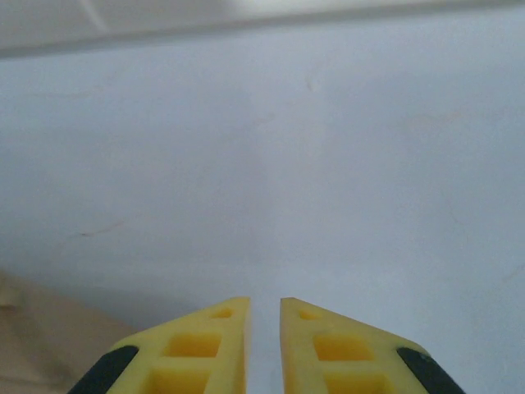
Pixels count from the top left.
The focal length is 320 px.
* **Up or down in image to aim the fingers at the plain brown cardboard paper box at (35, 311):** down
* **the plain brown cardboard paper box lateral side vs the fingertips:** left
* **the plain brown cardboard paper box distance along gripper axis (cm):** 13.0
